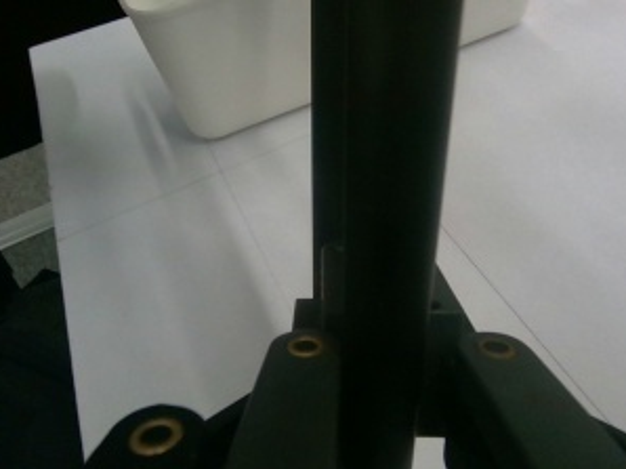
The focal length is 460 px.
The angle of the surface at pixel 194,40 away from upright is 8°.
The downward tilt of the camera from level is 51°.
